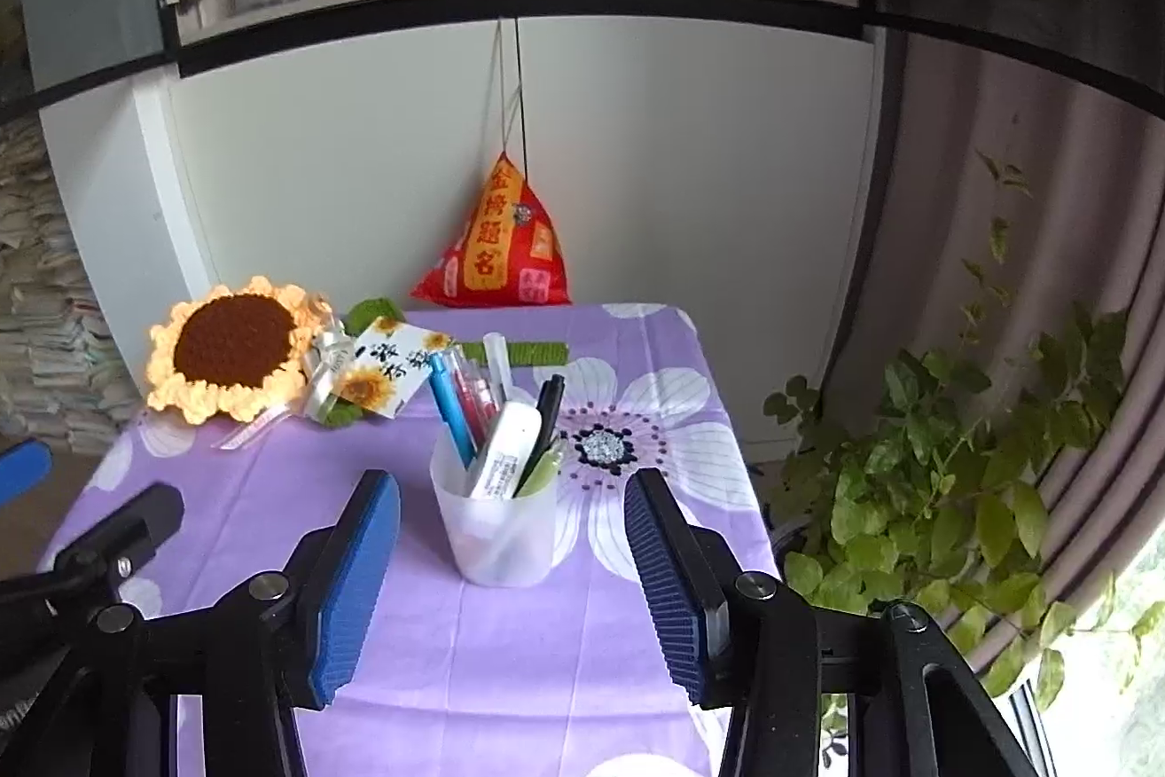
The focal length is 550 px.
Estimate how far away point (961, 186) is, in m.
0.531
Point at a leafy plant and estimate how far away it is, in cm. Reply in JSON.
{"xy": [925, 507], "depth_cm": 42.7}
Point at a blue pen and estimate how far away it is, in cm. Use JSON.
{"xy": [447, 399], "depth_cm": 30.7}
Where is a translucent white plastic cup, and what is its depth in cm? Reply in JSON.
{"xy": [501, 544], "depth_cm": 29.3}
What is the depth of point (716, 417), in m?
0.436
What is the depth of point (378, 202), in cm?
74.4
